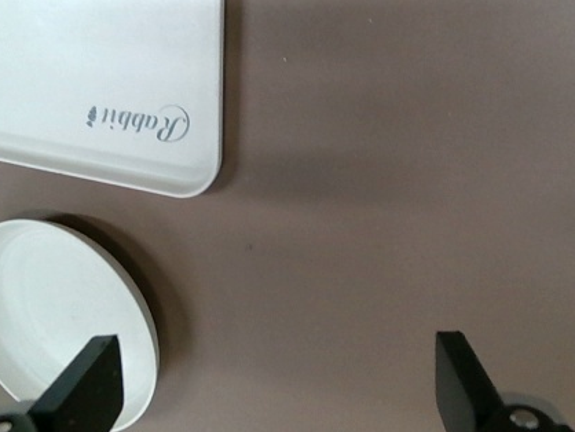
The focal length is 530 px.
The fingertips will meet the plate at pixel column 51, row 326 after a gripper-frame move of 22.2 cm to the left, 13.6 cm down and 29.9 cm forward.
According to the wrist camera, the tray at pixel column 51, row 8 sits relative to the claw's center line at 13.4 cm up.
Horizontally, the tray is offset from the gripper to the left.
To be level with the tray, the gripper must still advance 23.4 cm.
